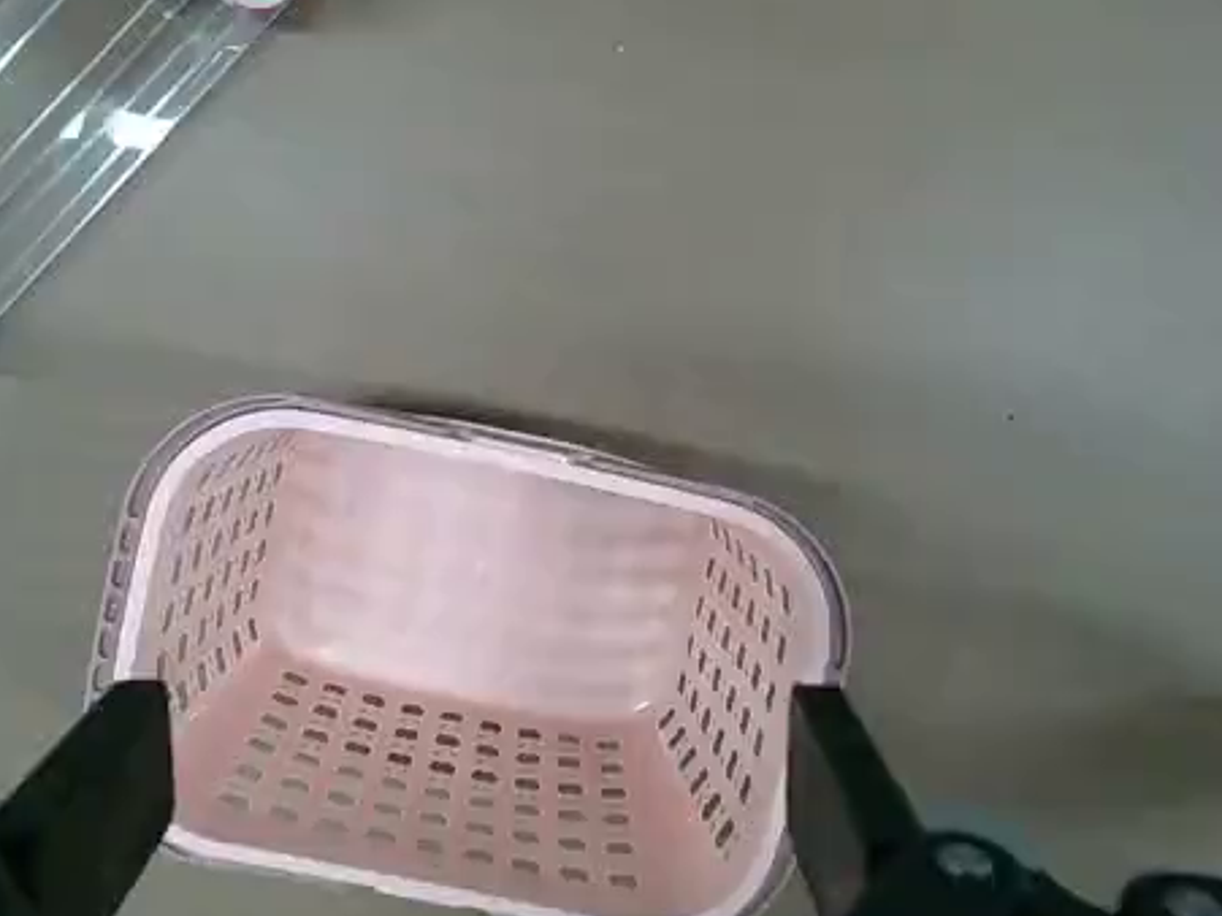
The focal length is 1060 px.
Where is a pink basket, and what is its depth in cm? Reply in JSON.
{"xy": [478, 668], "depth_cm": 60.0}
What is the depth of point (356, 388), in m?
0.592
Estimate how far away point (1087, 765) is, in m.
0.618
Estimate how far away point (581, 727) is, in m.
0.595
